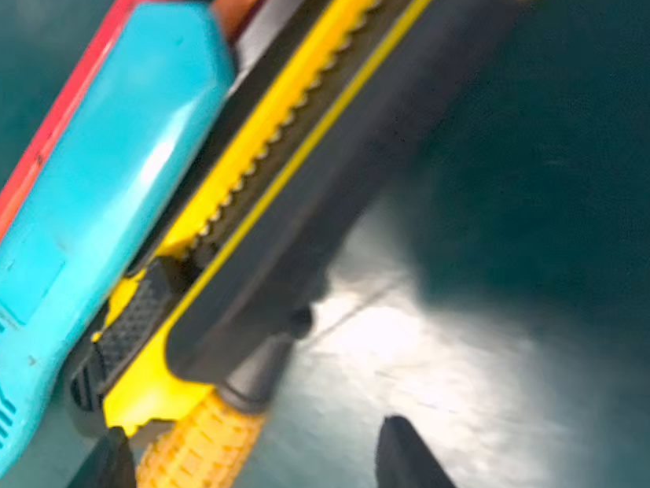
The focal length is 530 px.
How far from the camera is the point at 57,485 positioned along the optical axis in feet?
0.57

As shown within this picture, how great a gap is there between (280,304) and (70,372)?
0.213 ft

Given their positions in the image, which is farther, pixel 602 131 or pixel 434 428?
pixel 434 428

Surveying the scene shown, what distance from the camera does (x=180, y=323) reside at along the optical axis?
9.4 cm

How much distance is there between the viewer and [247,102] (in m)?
0.10

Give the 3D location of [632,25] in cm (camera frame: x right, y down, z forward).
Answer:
(5.0, -3.5, 9.3)

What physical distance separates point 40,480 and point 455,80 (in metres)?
0.18

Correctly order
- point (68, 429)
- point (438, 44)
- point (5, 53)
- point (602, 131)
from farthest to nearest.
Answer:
point (68, 429), point (5, 53), point (602, 131), point (438, 44)

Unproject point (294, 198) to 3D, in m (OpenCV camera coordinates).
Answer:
(-0.005, -0.007, 0.085)

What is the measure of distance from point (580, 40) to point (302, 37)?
1.88 inches

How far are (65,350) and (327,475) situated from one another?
7.1cm

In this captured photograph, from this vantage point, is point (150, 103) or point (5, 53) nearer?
point (150, 103)

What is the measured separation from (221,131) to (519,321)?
0.07m

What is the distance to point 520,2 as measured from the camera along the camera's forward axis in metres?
0.08

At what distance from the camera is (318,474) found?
14.3 cm

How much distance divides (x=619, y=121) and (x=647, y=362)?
43mm

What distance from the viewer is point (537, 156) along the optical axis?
104 millimetres

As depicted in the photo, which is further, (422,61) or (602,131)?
(602,131)

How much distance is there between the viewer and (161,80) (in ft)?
0.30

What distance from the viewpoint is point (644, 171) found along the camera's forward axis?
101 mm

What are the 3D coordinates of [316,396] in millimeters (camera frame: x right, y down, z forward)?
(-3, 33, 135)

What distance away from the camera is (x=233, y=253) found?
9.0 cm

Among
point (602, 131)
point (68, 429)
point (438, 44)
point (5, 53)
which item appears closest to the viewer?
point (438, 44)
